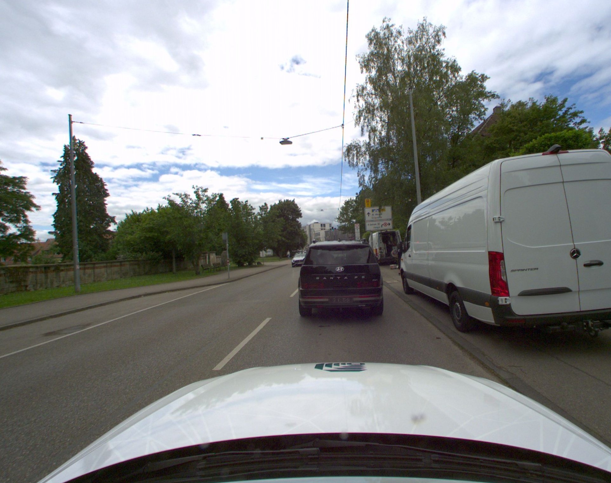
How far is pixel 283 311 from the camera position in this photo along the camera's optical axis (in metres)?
7.71

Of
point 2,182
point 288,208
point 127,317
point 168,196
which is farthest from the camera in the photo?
point 288,208

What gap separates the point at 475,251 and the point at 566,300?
1204mm

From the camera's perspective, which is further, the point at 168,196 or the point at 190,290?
the point at 168,196

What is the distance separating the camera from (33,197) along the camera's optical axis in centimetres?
4669

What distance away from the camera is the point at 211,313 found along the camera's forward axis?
7.98 metres

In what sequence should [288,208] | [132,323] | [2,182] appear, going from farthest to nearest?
[288,208] → [2,182] → [132,323]

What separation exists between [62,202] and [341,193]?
43348 mm

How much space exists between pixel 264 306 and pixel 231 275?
606 inches

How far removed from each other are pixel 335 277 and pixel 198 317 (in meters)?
3.80

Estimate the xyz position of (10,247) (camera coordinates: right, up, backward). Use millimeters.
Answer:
(-38377, -788, -44798)

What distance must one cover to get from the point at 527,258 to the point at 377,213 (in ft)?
63.1

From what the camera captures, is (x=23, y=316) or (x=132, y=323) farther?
(x=23, y=316)

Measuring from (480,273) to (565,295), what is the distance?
1.01 m

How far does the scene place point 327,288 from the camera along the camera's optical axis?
6196mm

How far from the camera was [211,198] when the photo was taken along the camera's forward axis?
23.5 m

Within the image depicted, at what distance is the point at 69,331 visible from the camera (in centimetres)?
802

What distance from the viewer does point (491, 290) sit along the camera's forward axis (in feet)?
12.6

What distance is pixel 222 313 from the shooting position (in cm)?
802

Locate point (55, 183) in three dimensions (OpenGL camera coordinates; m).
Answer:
(-34.64, 8.06, -47.32)

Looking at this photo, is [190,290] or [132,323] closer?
[132,323]

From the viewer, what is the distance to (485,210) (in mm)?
3900

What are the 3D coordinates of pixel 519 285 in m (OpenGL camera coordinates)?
(2.74, -0.55, -3.65)
